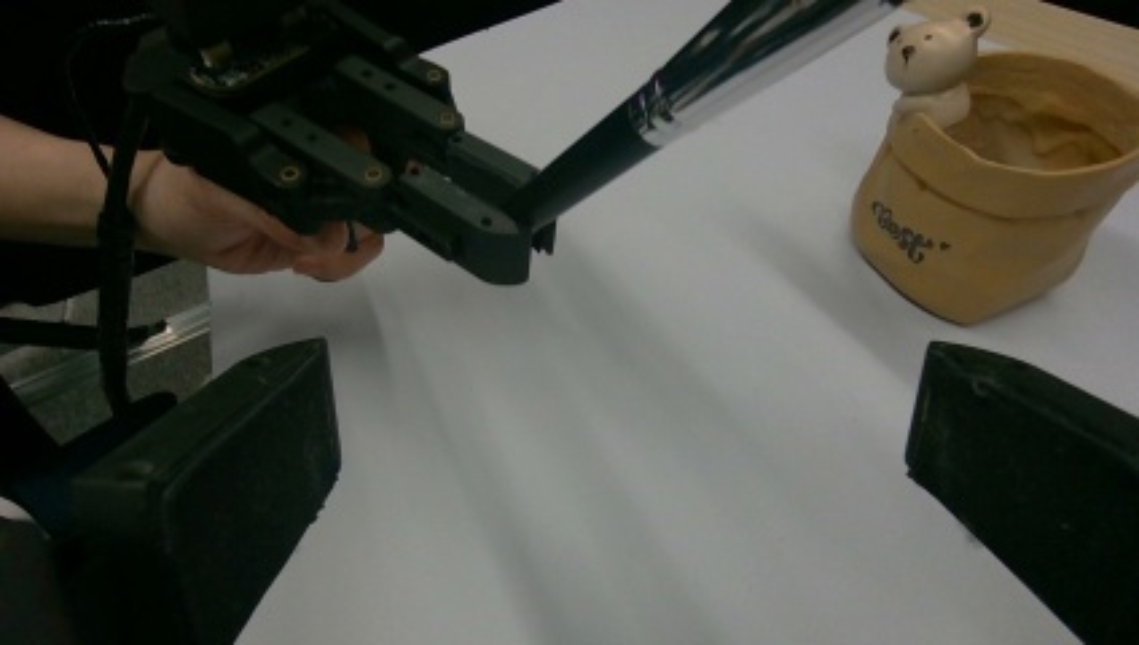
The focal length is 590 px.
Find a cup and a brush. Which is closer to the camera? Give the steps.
Cup: at (995, 202), depth ≈ 19.3 cm
Brush: at (699, 81), depth ≈ 9.6 cm
Depths: 9.6 < 19.3
Closer: brush
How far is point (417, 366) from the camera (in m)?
0.27
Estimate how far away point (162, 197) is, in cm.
22.2
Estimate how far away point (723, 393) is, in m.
0.24
